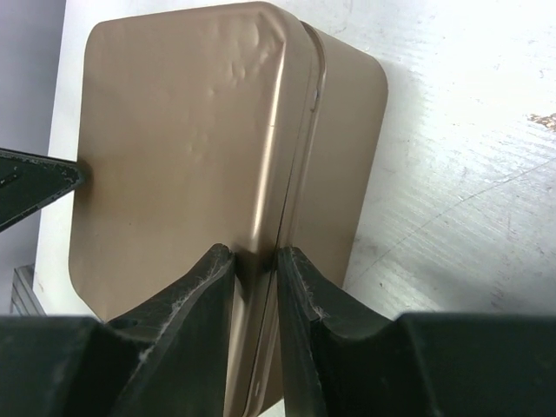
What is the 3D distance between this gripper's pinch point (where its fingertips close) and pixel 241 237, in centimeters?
0.9

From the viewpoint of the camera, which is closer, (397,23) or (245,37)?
(245,37)

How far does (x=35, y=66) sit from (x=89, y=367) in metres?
0.53

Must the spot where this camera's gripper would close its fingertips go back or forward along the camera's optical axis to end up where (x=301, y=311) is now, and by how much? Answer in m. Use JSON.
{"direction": "back", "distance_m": 0.066}

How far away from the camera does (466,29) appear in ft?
0.50

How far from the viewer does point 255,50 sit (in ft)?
0.45

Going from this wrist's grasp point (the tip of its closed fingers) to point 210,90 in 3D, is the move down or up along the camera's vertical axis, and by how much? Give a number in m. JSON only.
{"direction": "up", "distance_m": 0.066}

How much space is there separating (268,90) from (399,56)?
0.244 ft

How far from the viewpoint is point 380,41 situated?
0.18m

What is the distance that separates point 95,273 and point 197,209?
0.389 ft

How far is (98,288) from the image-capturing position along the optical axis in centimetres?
23.3

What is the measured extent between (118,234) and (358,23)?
0.17 metres

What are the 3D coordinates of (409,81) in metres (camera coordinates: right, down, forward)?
(0.058, -0.057, 0.169)

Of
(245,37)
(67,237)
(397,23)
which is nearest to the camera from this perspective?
(245,37)

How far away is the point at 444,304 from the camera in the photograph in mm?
167

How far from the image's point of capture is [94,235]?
0.23m

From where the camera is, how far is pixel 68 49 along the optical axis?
0.40 m

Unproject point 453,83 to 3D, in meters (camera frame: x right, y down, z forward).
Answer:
(0.073, -0.051, 0.158)

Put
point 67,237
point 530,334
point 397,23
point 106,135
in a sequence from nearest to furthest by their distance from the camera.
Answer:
point 530,334
point 397,23
point 106,135
point 67,237

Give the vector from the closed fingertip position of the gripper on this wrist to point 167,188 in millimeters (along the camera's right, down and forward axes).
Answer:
(-43, -27, 28)

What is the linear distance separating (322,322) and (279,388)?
0.378 ft

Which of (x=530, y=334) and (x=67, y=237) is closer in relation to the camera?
(x=530, y=334)

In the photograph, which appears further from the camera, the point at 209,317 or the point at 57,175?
the point at 57,175

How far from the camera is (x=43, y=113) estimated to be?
0.47 metres

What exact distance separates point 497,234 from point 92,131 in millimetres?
227

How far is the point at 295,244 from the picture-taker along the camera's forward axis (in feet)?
0.51

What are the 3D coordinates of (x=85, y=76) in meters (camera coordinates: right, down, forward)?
(-0.124, -0.085, 0.236)
